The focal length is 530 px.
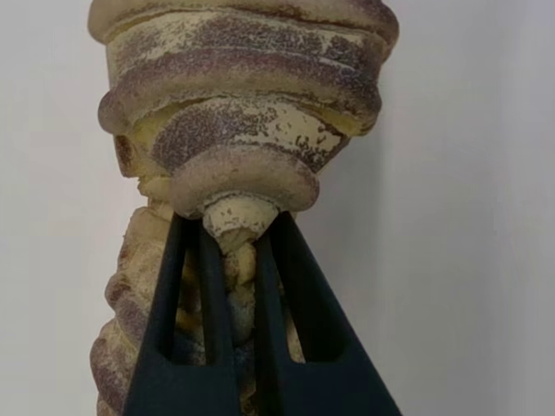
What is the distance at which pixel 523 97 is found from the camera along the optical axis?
8.04 inches

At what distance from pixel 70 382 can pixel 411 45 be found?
194 millimetres

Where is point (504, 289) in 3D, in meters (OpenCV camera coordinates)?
(0.081, 0.030, 0.206)

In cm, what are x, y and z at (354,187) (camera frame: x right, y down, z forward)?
(2.8, -0.8, 20.8)

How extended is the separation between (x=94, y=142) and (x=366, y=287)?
124 mm

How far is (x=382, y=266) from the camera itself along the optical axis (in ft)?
0.681

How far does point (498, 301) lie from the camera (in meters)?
0.206

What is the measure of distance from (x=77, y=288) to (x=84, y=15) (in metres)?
0.115

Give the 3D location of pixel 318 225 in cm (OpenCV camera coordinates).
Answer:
(1.5, 0.7, 20.9)

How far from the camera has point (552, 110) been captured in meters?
0.204

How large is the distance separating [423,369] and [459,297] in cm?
3.0

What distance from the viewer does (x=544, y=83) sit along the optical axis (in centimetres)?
20.4

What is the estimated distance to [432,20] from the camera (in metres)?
0.205

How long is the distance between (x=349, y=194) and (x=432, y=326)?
58 mm

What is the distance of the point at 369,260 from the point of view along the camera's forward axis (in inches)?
8.19

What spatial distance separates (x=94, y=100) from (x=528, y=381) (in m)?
0.199

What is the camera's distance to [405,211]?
20.7 cm

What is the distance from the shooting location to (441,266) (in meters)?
0.207
